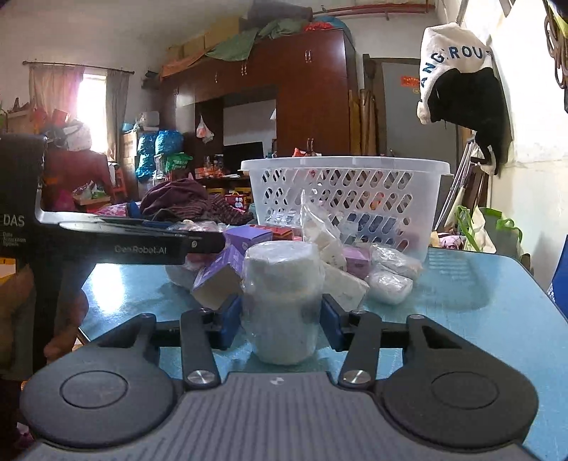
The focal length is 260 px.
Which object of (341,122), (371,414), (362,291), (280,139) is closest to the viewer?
(371,414)

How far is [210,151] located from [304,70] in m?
1.629

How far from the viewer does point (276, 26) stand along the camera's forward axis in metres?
2.245

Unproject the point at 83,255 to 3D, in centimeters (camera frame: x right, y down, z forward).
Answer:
(-11.0, 1.0, 11.8)

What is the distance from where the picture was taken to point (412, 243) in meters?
0.283

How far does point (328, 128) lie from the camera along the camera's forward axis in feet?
7.747

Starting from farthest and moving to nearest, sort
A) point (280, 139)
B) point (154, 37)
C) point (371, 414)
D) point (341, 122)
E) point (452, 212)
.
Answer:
point (154, 37), point (280, 139), point (341, 122), point (452, 212), point (371, 414)

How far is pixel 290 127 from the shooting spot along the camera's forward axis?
2.519m

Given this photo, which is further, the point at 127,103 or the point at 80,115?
the point at 127,103

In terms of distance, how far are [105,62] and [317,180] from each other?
13.866 ft

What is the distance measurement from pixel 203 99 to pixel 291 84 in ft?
3.973

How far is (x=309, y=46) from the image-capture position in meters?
2.189

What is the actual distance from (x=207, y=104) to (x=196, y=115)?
8.64 inches

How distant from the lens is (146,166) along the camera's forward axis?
3038 mm

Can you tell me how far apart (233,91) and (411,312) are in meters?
3.107

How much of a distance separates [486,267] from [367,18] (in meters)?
3.394

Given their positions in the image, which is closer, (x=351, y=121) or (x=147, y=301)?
(x=147, y=301)

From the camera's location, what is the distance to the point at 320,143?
243.4 centimetres

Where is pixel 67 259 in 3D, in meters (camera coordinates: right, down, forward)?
(-0.124, 0.013, 0.116)

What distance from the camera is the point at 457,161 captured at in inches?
85.54

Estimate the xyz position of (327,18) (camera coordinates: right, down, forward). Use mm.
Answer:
(519, -2465, 2194)

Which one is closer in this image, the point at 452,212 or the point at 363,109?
the point at 452,212

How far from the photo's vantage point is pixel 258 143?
3.021m
